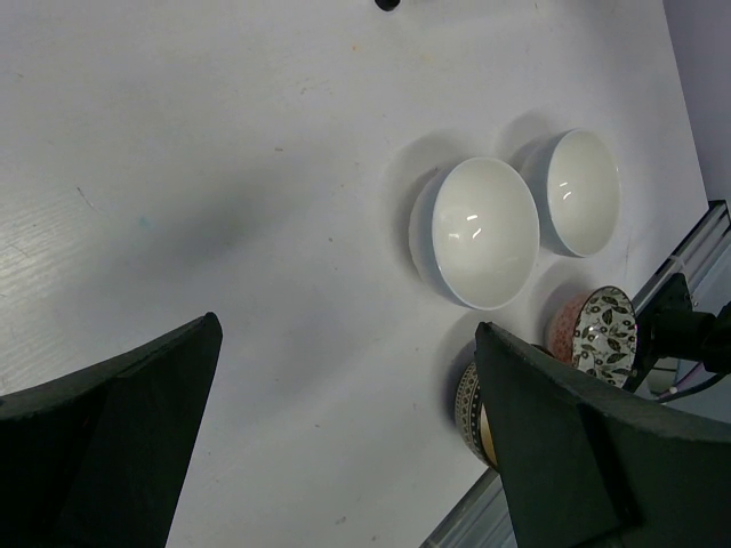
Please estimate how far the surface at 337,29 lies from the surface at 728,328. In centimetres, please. about 51.8 cm
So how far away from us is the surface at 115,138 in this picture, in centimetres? about 26.3 cm
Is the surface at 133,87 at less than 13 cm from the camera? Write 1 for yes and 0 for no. 0
